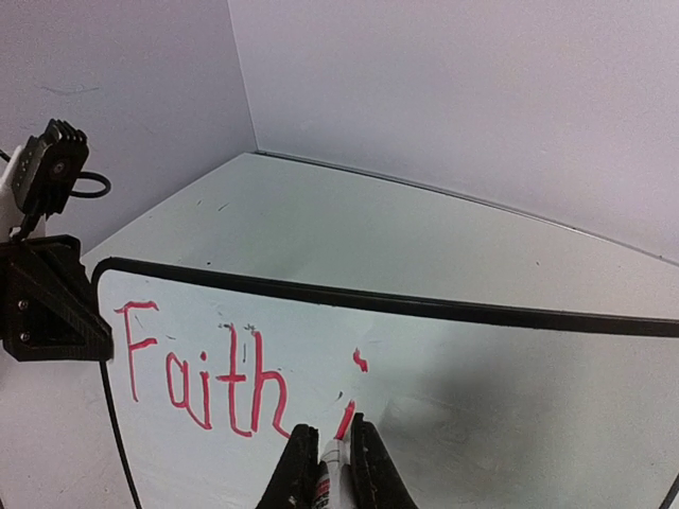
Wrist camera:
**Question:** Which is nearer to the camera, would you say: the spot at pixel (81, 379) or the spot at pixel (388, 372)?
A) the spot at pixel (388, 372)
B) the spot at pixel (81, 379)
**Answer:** A) the spot at pixel (388, 372)

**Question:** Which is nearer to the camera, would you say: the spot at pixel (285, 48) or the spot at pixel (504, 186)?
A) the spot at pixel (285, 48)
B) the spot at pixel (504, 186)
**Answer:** B) the spot at pixel (504, 186)

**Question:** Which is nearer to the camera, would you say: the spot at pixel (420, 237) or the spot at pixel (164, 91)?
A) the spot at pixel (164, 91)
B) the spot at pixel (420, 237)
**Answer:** B) the spot at pixel (420, 237)

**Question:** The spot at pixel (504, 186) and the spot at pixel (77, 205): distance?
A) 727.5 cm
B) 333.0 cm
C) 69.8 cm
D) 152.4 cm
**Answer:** C) 69.8 cm

